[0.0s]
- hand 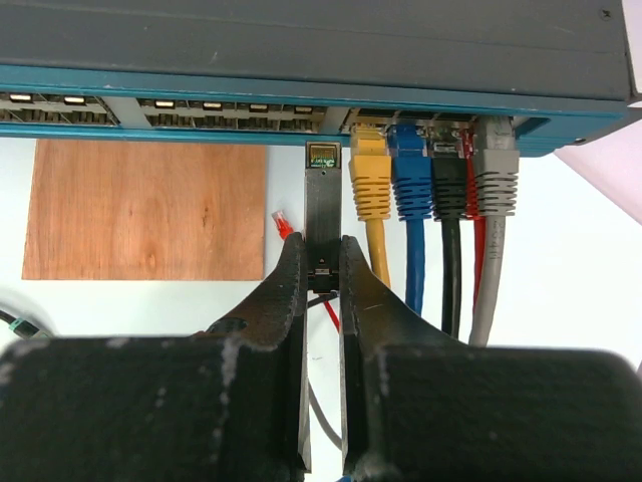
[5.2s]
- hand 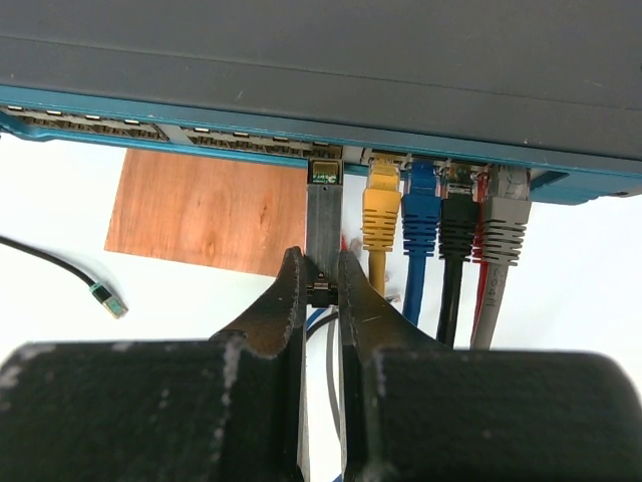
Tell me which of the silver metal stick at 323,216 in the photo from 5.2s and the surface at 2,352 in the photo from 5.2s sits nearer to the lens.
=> Of the surface at 2,352 in the photo from 5.2s and the silver metal stick at 323,216 in the photo from 5.2s, the one nearer the lens is the silver metal stick at 323,216 in the photo from 5.2s.
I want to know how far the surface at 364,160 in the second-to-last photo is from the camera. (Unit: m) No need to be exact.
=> The surface at 364,160 in the second-to-last photo sits 0.14m from the camera.
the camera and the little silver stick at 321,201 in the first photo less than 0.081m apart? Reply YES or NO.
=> NO
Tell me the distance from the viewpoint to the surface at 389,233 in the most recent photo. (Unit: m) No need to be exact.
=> Measured from the camera, the surface at 389,233 in the most recent photo is 0.16m away.
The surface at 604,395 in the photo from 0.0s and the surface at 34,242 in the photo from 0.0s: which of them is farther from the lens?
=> Between the surface at 604,395 in the photo from 0.0s and the surface at 34,242 in the photo from 0.0s, the more distant from the lens is the surface at 34,242 in the photo from 0.0s.
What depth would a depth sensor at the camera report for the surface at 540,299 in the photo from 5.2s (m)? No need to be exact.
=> The surface at 540,299 in the photo from 5.2s lies at roughly 0.40m from the camera.
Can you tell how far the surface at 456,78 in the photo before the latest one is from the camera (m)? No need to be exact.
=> Relative to the camera, the surface at 456,78 in the photo before the latest one sits at a depth of 0.12m.
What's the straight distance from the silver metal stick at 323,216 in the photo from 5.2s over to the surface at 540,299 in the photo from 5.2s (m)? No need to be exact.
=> A string stretched from the silver metal stick at 323,216 in the photo from 5.2s to the surface at 540,299 in the photo from 5.2s would measure 0.35m.
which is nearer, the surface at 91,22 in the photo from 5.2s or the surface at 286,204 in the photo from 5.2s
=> Of the surface at 91,22 in the photo from 5.2s and the surface at 286,204 in the photo from 5.2s, nearest the camera position is the surface at 91,22 in the photo from 5.2s.
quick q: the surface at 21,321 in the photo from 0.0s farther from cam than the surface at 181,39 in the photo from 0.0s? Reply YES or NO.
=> YES
